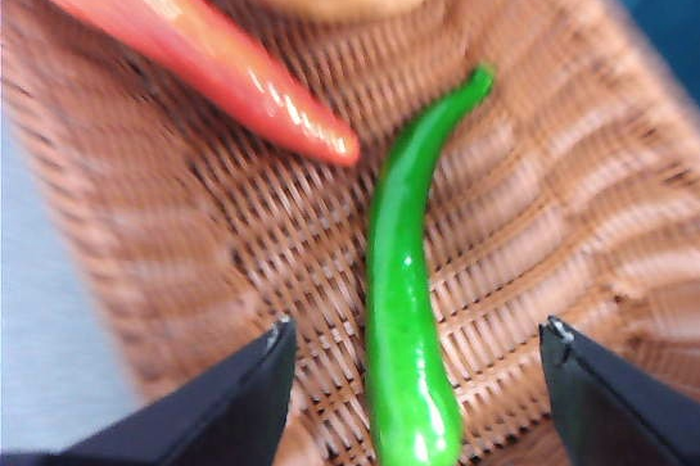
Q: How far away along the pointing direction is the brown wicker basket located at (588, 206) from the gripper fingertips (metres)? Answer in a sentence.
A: Counting only the direction the gripper points, the brown wicker basket located at (588, 206) is ahead of the jaw tips by 0.108m.
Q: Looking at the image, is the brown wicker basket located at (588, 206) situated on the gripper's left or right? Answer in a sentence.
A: With the gripper as reference, the brown wicker basket located at (588, 206) sits to the right.
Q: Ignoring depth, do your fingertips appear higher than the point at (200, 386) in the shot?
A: Yes.
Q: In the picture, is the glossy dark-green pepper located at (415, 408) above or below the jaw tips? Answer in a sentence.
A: The glossy dark-green pepper located at (415, 408) appears below the jaw tips in the picture.
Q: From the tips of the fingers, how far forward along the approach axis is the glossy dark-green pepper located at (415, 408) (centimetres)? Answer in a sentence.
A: Projected onto the approach axis, the distance from the fingertips to the glossy dark-green pepper located at (415, 408) comes to 4.7cm.
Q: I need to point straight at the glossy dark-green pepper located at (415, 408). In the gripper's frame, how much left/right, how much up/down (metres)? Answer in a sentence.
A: The in-plane displacement from the gripper axis to the glossy dark-green pepper located at (415, 408) amounts to 0.002m to the left and 0.057m down.
